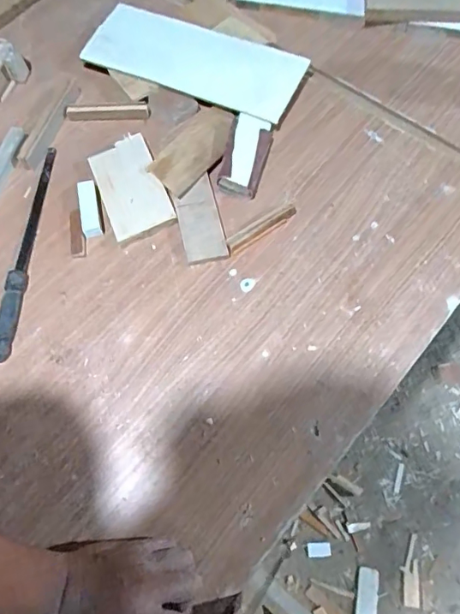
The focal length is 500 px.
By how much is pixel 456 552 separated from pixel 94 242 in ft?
3.508

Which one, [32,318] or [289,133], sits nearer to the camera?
[32,318]

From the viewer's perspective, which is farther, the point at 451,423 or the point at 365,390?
the point at 451,423

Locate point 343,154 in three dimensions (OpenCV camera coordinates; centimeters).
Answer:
(15.1, -20.2, 66.2)

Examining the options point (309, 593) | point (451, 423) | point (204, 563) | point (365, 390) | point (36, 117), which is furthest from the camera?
point (451, 423)

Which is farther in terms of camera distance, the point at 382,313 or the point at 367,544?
the point at 367,544

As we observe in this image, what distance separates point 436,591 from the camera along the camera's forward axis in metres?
1.123

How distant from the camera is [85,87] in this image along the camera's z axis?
73.8 centimetres

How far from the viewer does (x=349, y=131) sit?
2.229 ft

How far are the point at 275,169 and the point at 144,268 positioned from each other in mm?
217

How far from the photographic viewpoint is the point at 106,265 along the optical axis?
2.025 feet

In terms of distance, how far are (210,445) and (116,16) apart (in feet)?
2.081

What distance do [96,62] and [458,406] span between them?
3.672 feet

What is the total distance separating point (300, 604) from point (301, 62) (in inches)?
42.55

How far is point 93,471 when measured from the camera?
523 mm

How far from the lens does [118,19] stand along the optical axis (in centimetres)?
74.2

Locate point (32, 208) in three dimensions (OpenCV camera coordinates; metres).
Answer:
(-0.266, -0.133, 0.668)

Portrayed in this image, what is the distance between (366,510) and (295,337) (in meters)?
0.793

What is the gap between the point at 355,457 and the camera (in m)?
1.227

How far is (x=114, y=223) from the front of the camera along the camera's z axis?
2.074 ft

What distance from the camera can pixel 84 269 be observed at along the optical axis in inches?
24.25

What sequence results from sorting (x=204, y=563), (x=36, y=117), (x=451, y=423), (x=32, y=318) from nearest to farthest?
(x=204, y=563) → (x=32, y=318) → (x=36, y=117) → (x=451, y=423)

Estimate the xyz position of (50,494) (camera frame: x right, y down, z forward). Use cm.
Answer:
(-18.6, 19.5, 52.0)
